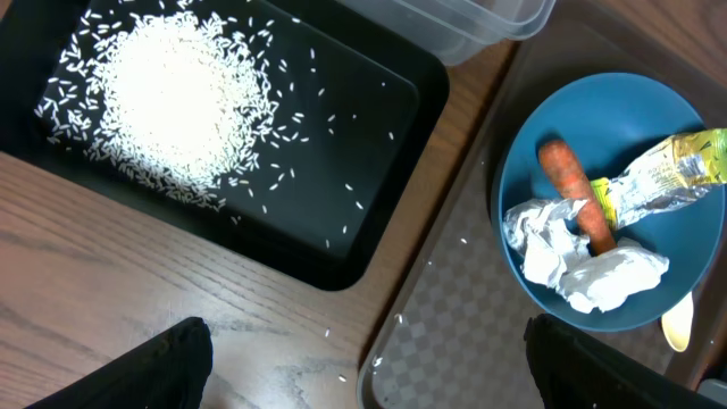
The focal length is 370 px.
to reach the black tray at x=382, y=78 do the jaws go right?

yes

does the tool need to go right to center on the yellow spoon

yes

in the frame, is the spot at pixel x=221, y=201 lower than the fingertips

no

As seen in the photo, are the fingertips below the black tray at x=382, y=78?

yes

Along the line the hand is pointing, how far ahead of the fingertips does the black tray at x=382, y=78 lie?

24.3cm

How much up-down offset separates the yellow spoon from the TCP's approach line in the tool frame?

down 19.3cm

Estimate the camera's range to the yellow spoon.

34.8cm

